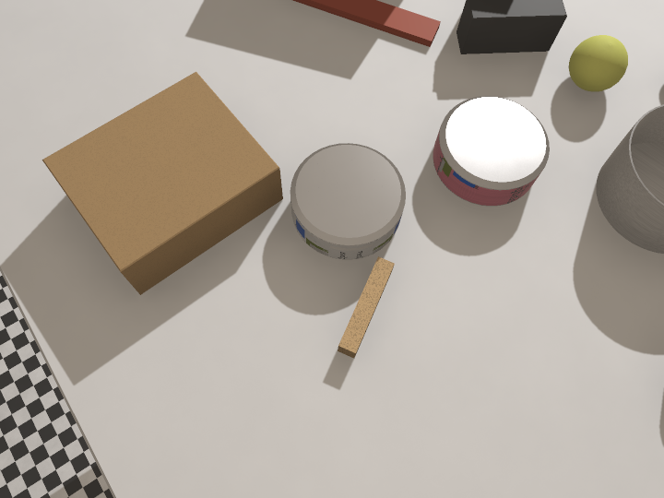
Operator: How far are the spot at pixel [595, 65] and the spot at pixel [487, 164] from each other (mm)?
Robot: 135
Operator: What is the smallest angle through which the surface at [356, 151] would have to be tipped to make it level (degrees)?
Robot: 1
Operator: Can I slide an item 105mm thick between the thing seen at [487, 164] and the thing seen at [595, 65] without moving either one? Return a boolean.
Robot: False
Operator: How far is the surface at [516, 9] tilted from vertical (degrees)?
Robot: 90
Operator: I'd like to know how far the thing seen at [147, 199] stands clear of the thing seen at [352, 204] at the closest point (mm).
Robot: 8
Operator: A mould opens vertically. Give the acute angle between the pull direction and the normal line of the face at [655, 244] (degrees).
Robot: 87
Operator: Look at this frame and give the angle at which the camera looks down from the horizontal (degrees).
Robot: 67
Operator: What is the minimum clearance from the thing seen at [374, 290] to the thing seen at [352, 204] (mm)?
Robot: 7
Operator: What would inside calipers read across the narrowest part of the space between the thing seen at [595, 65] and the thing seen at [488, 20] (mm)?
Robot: 21
